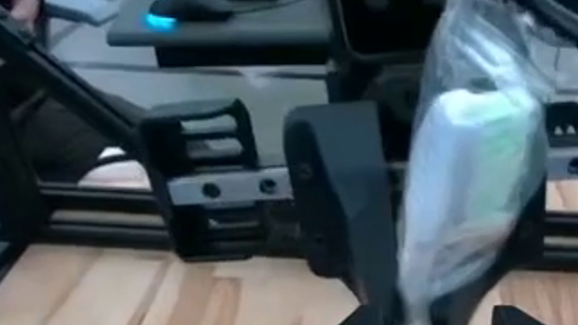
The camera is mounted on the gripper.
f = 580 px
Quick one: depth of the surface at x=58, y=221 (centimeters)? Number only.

60.5

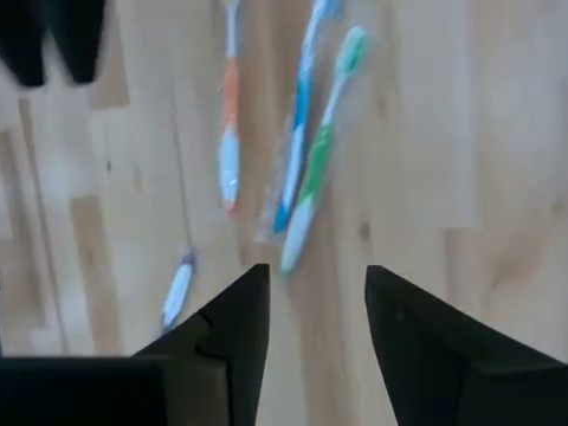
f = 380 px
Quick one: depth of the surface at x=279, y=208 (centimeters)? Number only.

29.2

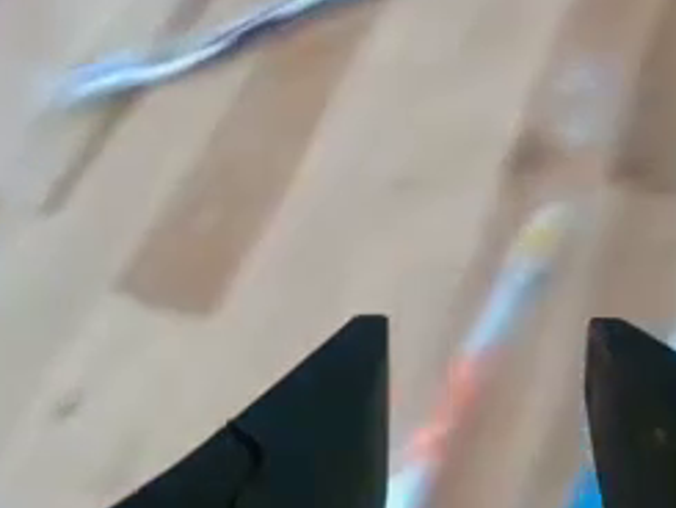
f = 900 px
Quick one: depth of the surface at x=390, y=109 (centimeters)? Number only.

40.9

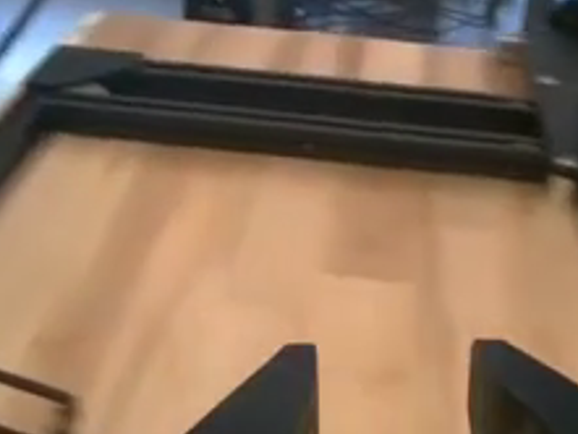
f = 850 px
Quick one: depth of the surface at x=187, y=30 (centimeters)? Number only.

66.5

